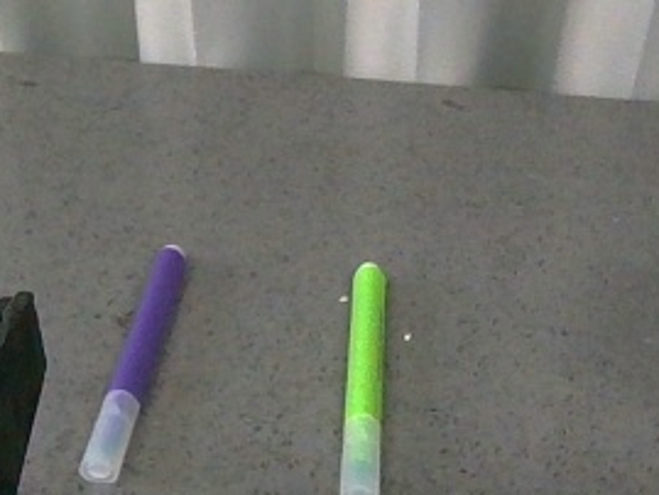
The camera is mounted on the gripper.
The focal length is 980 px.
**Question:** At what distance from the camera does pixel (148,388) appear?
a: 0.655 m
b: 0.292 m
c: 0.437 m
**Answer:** c

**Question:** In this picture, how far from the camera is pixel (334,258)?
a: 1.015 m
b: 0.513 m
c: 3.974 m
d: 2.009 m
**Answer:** b

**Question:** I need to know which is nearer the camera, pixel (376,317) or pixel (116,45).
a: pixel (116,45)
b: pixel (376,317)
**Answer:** b

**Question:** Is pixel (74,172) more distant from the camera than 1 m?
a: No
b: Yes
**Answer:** a

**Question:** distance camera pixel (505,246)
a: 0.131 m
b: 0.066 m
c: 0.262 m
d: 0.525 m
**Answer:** d

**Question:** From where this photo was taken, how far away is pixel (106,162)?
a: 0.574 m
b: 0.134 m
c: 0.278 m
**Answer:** a

